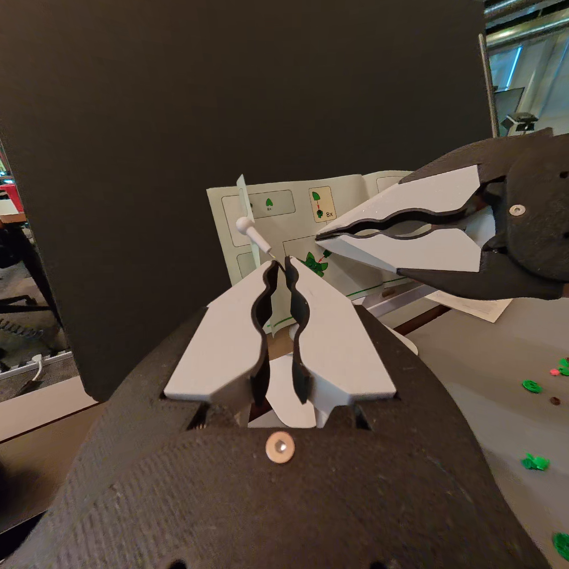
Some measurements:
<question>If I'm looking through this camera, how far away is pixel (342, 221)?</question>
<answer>16.8 centimetres</answer>
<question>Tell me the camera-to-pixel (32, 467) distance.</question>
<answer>22.3 centimetres</answer>
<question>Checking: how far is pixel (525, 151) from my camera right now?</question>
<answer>12.3 centimetres</answer>
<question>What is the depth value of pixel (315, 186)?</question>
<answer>18.5 centimetres</answer>
